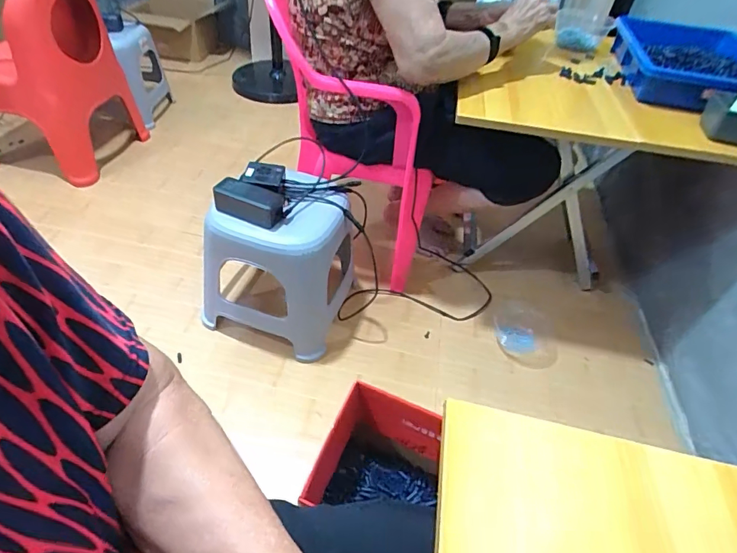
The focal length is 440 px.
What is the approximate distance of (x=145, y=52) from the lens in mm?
1661

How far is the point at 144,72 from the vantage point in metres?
1.735

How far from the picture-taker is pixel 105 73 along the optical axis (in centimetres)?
135.3

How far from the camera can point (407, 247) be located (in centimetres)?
111.3

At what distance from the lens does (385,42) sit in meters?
0.847

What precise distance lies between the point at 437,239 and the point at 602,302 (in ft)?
1.494

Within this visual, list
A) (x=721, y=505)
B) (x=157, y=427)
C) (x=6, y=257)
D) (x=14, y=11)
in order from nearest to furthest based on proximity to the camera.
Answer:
1. (x=6, y=257)
2. (x=157, y=427)
3. (x=721, y=505)
4. (x=14, y=11)

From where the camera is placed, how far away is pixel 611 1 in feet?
5.556

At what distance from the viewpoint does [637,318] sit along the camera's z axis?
3.850ft

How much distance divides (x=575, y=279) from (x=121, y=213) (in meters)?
1.330

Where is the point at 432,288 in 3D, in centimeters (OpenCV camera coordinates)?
(16.6, 3.2, 121.1)

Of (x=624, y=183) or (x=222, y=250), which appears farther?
(x=624, y=183)

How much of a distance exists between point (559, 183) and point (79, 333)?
1.009 metres

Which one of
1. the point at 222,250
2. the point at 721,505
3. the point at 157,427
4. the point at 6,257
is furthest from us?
the point at 222,250

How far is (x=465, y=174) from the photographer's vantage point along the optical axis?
0.986 m

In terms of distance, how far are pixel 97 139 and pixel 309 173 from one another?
125.3 cm

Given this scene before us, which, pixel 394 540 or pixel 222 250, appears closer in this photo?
pixel 394 540

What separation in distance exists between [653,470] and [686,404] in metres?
0.766

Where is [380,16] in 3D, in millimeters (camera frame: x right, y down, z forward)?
(18, -455, 784)

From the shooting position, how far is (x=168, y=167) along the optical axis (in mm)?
1479

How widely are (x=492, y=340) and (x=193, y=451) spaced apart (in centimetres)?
93.0

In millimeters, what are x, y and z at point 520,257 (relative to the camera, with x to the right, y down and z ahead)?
(420, -52, 1301)

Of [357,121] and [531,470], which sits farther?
[357,121]
